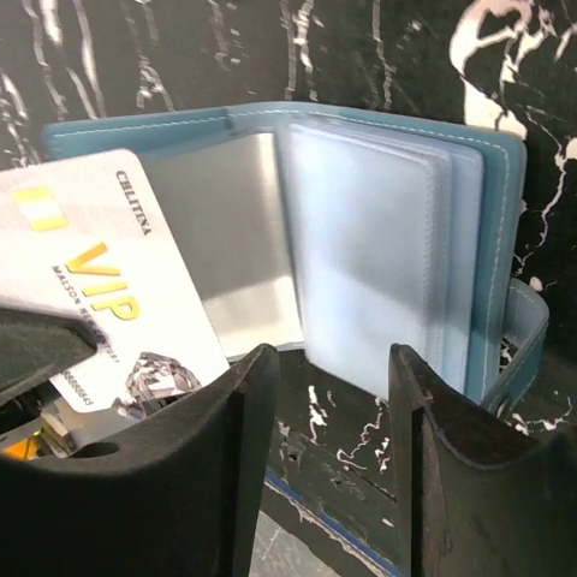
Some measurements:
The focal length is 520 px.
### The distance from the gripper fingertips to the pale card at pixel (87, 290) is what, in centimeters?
7.0

